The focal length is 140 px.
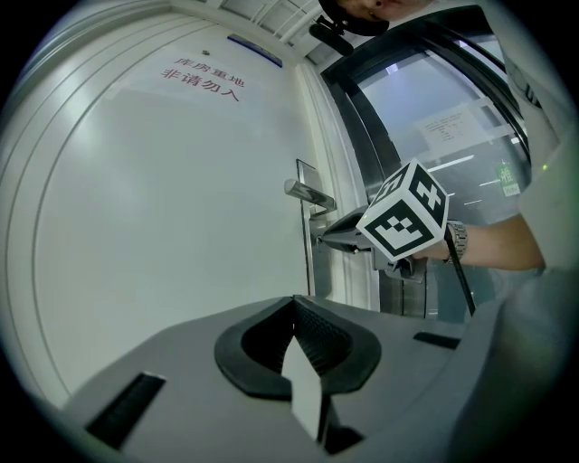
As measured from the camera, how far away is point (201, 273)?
147mm

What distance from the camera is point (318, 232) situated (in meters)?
0.29

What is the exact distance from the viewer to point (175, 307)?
117 millimetres

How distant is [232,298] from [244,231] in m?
0.10

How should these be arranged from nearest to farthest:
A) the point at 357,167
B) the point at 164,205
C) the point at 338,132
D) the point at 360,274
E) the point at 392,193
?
the point at 392,193 → the point at 164,205 → the point at 360,274 → the point at 338,132 → the point at 357,167

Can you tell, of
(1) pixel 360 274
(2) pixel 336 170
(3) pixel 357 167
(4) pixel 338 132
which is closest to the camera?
(1) pixel 360 274

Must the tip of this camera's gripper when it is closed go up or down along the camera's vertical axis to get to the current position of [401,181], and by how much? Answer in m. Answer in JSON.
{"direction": "up", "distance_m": 0.099}

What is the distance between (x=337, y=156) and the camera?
0.38m

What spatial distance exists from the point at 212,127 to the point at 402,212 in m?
0.29

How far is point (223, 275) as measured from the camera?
16.6 cm

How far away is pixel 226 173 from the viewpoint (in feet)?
0.63

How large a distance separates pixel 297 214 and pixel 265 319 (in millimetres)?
224

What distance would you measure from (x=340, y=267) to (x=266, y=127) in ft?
1.20

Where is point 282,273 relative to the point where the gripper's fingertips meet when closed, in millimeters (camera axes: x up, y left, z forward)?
(-19, 21, 119)

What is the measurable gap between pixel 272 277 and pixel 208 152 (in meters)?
0.22

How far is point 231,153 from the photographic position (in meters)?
0.20

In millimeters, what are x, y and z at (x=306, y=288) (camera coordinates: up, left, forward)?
(-112, -32, 258)

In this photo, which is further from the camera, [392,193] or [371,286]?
[371,286]

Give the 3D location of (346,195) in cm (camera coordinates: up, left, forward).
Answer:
(10.0, -15.6, 35.8)

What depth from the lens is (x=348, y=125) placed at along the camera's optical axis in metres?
0.61

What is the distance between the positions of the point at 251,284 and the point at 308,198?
0.518 feet

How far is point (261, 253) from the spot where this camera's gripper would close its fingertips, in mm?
115

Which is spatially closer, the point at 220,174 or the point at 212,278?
the point at 212,278

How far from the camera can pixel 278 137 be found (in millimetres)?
283

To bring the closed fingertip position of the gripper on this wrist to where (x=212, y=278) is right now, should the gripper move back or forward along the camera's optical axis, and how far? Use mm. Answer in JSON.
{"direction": "forward", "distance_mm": 45}

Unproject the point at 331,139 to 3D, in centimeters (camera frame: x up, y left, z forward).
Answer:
(30.3, -13.6, 39.0)

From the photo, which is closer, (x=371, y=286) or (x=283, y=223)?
(x=283, y=223)
